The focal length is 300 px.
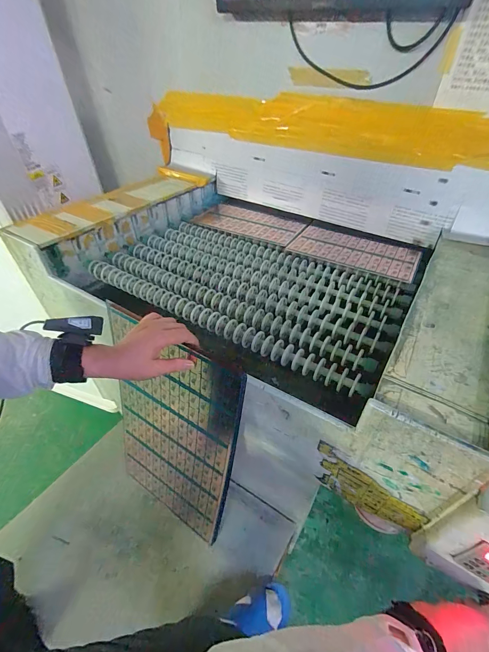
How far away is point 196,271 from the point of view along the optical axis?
0.71 meters

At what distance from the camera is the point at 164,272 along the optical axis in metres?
0.70

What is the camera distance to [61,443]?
1.47 m

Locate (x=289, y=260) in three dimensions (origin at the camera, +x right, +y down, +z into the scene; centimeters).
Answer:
(11.3, -15.8, 72.8)

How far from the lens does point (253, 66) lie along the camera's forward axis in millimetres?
785

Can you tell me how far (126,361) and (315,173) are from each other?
695 millimetres

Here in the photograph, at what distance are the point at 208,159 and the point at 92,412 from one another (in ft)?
4.45

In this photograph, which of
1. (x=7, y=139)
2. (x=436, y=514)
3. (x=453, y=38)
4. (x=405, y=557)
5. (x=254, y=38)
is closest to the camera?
(x=436, y=514)

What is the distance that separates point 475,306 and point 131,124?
1222mm

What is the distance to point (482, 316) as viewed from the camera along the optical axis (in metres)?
0.47

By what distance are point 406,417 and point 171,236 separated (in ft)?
2.38

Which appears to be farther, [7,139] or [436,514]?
[7,139]

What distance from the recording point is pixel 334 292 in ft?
2.10

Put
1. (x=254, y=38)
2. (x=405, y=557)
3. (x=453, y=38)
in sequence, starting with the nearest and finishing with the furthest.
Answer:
(x=453, y=38), (x=254, y=38), (x=405, y=557)

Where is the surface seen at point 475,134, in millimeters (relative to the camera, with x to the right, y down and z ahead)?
(472, -387, 598)

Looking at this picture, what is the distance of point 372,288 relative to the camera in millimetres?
647

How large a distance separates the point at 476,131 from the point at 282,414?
0.69 metres

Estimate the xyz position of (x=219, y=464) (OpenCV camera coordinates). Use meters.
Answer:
(-0.048, 0.276, 0.579)

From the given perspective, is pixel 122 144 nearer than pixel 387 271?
No

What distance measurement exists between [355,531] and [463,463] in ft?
3.68

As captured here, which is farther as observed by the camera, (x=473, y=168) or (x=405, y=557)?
(x=405, y=557)

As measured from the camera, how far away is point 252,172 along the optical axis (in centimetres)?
92.0

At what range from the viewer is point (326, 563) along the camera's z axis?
1.08 metres
